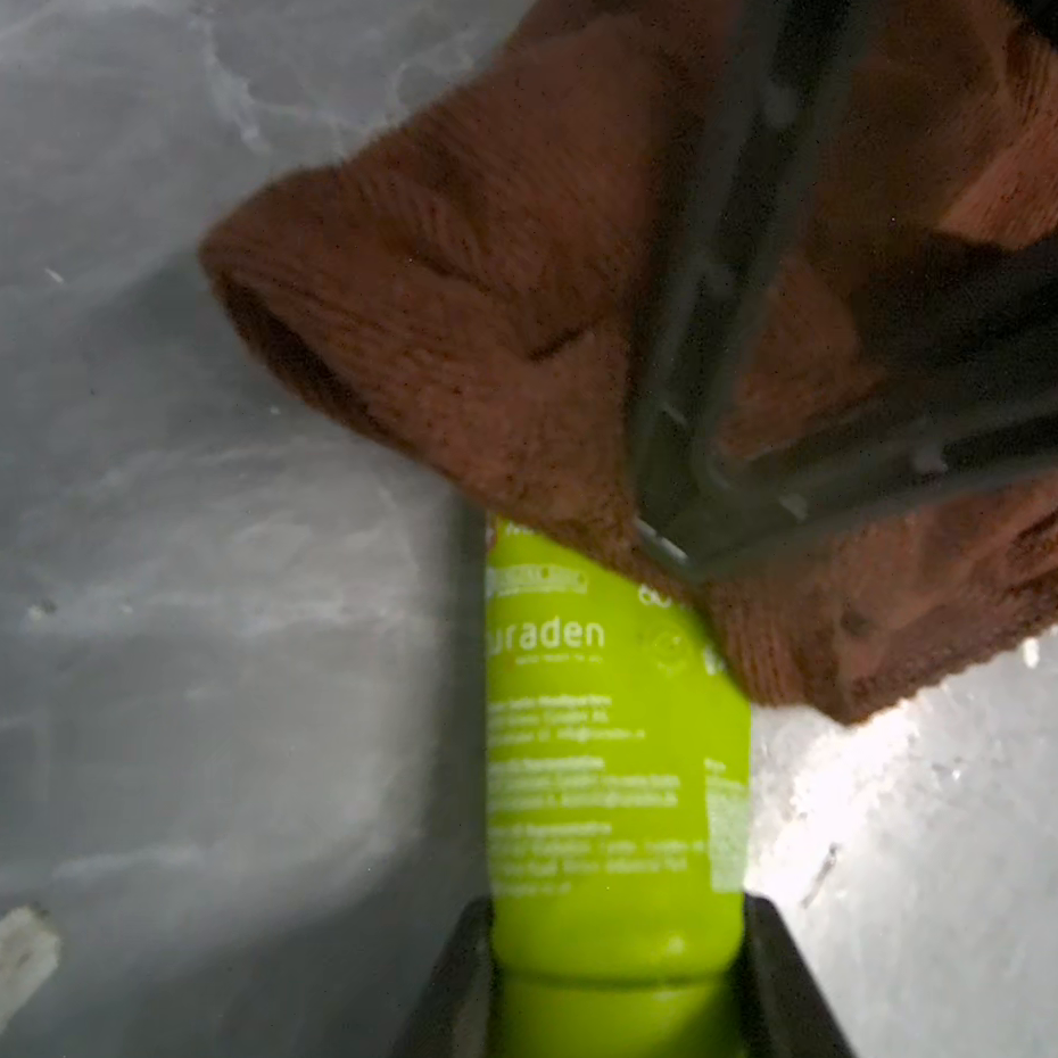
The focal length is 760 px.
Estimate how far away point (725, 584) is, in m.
0.091
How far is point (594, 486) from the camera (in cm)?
8.9
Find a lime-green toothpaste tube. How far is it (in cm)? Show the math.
Position in the image: (619, 716)
Edge pixels: (489, 850), (745, 850)
Size in pixels = 745 − 489 = 256 px
Physical size ≈ 3.0 cm
Distance from the camera = focal length × physical size / size in pixels = 760 × 3.0 / 256 = 8.9 cm
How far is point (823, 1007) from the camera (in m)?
0.076
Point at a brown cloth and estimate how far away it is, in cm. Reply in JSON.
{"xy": [437, 275], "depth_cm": 8.8}
